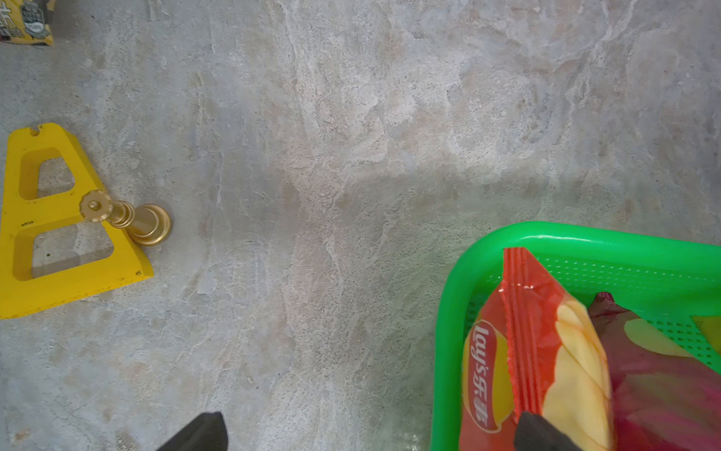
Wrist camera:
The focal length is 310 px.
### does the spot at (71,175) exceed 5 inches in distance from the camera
Yes.

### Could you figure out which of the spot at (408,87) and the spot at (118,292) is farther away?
The spot at (408,87) is further away.

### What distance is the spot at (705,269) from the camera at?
Close to 8.0 inches.

